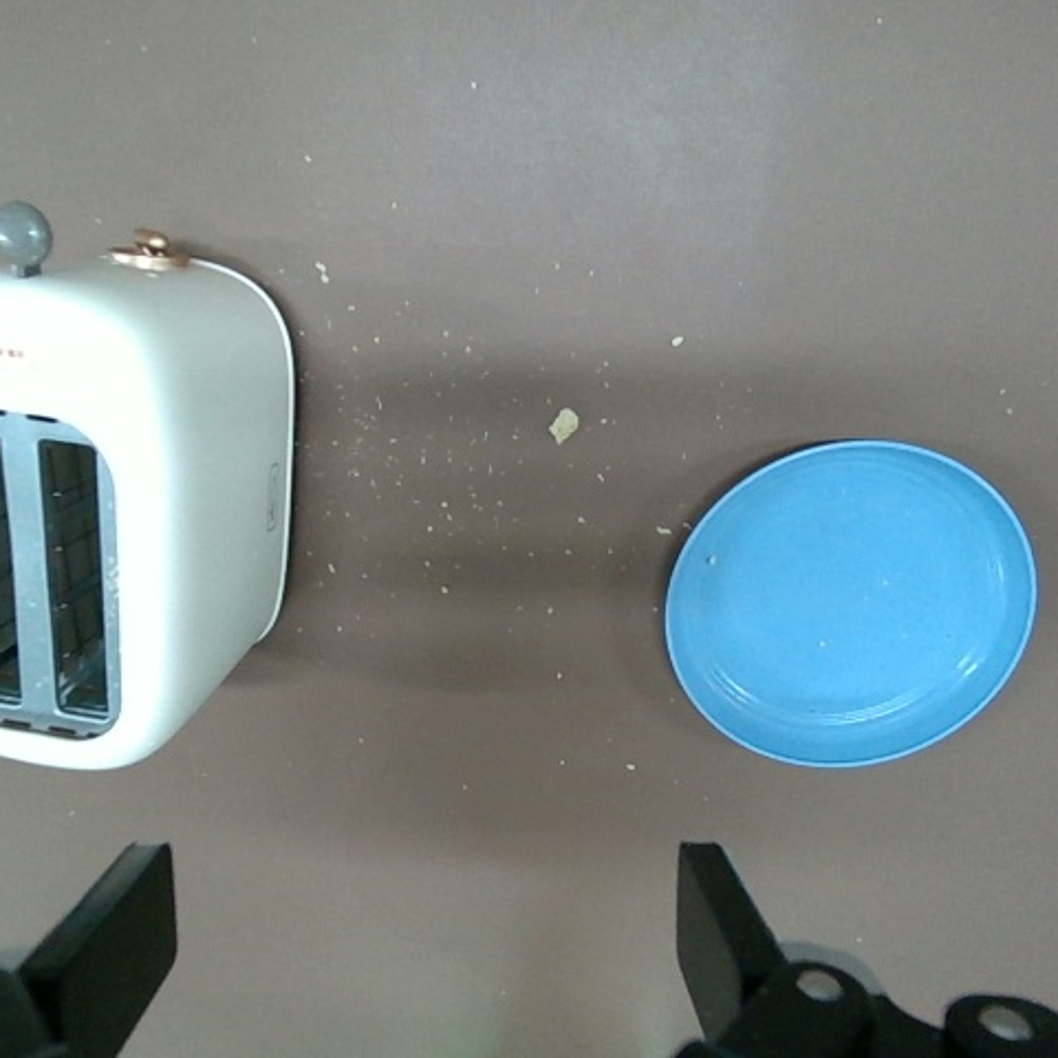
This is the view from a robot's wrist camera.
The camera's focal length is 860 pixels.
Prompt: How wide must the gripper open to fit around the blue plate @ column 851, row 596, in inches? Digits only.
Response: 7.7

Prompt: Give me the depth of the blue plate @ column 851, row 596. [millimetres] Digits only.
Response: 486

